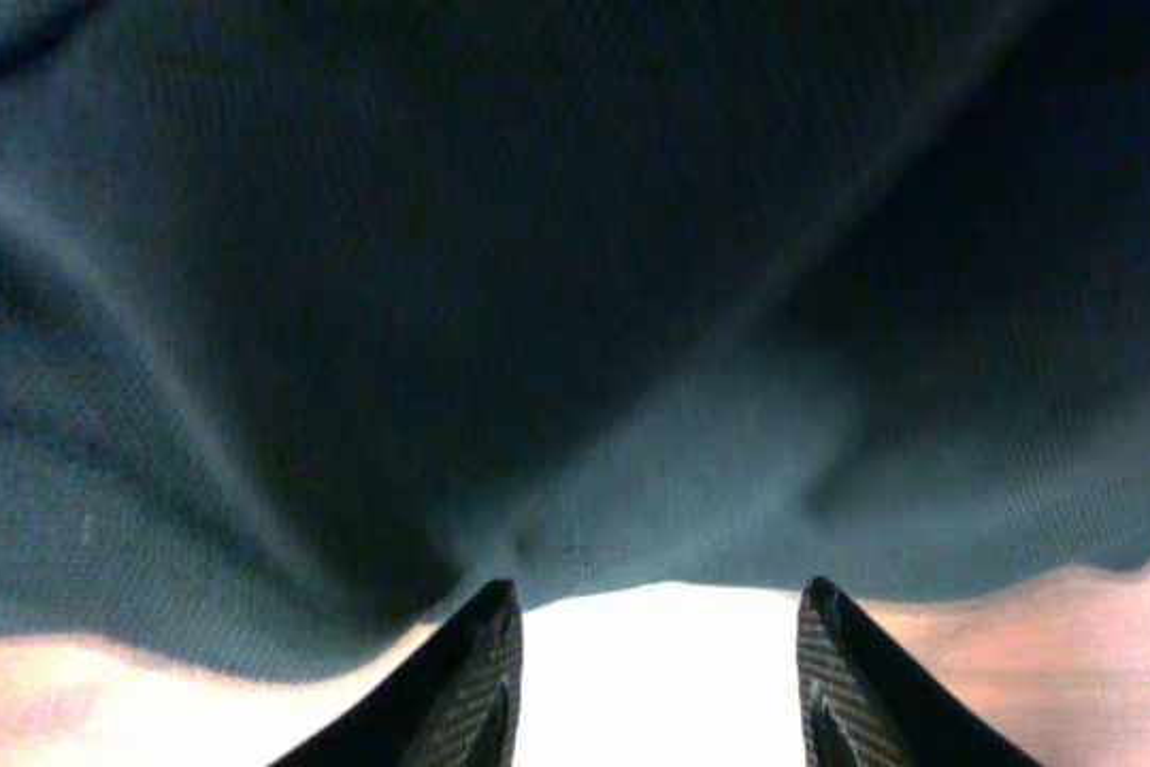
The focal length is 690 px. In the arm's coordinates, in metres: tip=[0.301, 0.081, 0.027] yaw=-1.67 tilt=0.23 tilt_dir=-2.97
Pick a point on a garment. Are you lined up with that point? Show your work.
Garment: at (571, 297)
Going straight down, the gripper lands at: (644, 438)
Offset right in the image ≈ -0.011 m
Offset up in the image ≈ 0.031 m
Image right, in the arm's axes = (cos(yaw), sin(yaw)) = (cos(-1.67), sin(-1.67)) = (-0.099, -0.995)
Image up, in the arm's axes = (-sin(yaw), cos(yaw)) = (0.995, -0.099)
Move = offset right · image right + offset up · image up = -0.011 · (-0.099, -0.995) + 0.031 · (0.995, -0.099) = (0.032, 0.008) m
Target = tip + move = (0.301, 0.081) + (0.032, 0.008) = (0.333, 0.089) m
Length of the move = √(0.032² + 0.008²) = 0.033 m
Lined up (within 0.02 m)? 0.033 ≥ 0.02, so no
